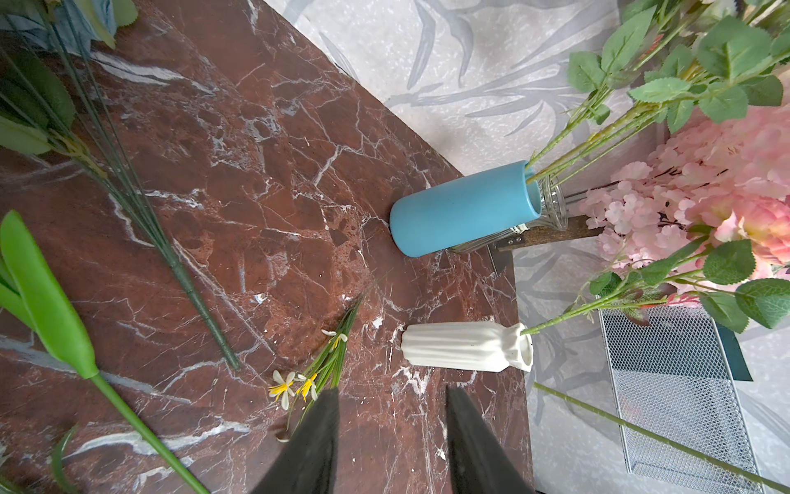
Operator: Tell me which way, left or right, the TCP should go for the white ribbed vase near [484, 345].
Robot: Right, I think.
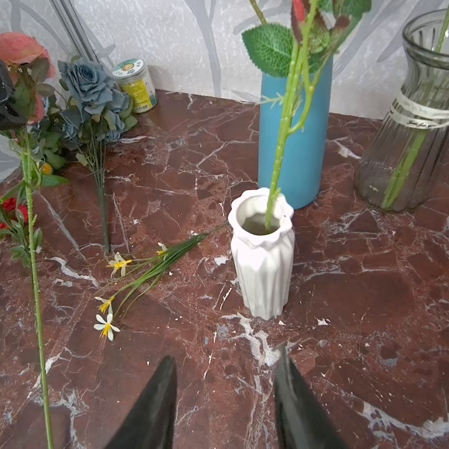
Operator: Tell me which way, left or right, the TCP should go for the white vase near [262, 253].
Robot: Right, I think.
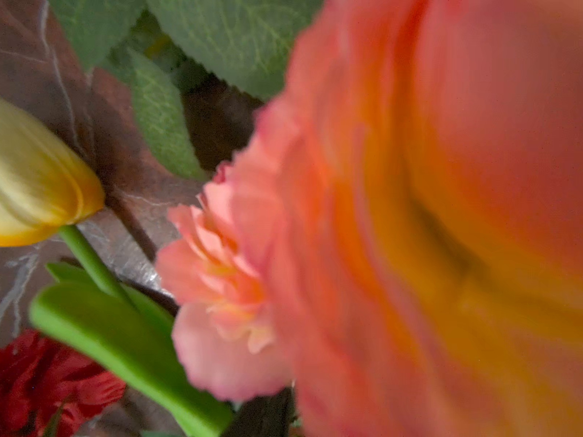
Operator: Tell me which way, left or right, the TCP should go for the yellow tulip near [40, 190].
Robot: Left, I think.
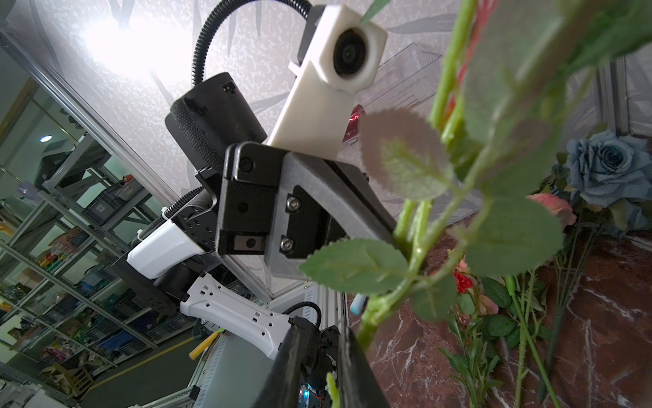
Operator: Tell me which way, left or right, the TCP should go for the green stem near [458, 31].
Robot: Right, I think.
